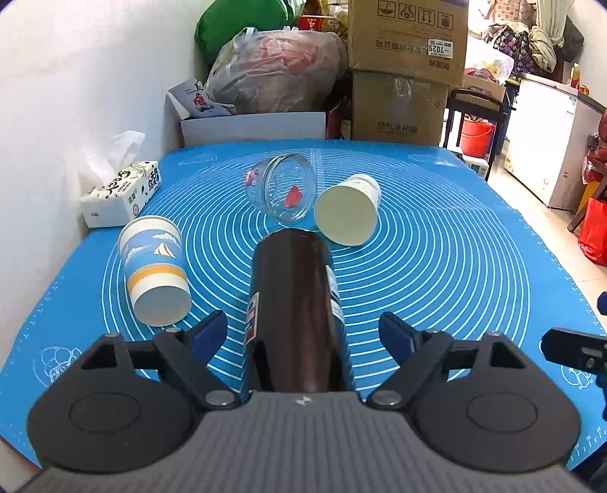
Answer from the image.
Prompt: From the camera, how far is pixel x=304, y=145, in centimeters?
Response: about 60.0 centimeters

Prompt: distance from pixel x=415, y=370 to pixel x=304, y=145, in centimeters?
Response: about 59.3 centimeters

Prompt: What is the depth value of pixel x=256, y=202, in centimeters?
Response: about 33.3 centimeters

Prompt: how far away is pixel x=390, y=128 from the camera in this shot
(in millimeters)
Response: about 662 millimeters

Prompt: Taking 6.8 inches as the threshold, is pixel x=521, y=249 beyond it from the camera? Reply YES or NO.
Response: YES

